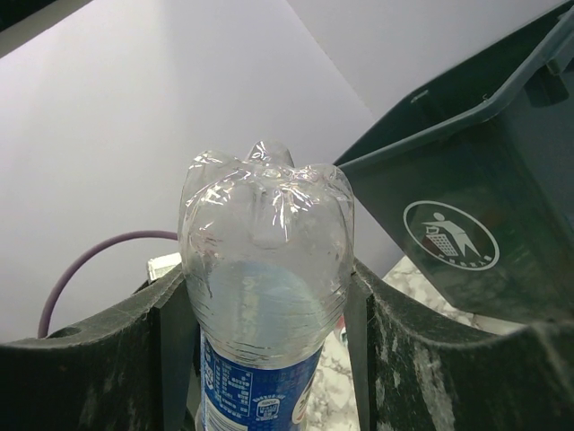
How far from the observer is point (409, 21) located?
673mm

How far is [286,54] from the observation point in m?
0.863

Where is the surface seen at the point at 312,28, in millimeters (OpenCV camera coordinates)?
(57, -479, 881)

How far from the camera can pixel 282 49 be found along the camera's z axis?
0.860 m

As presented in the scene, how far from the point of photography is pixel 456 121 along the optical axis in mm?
330

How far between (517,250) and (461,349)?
437 millimetres

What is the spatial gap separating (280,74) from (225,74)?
13.4 centimetres

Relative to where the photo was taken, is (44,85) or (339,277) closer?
(339,277)

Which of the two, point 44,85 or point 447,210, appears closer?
point 447,210

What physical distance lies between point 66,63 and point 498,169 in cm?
81.4

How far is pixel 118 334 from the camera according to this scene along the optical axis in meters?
0.073

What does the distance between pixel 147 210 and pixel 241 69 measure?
394mm

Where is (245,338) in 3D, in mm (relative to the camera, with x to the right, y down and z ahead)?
(-16, 42, 123)

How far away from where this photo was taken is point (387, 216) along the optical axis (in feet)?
1.757

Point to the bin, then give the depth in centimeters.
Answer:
(483, 198), 38.3 centimeters

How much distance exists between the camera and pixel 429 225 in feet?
1.576

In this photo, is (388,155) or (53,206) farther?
(53,206)

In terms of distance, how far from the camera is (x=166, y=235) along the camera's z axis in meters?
0.767
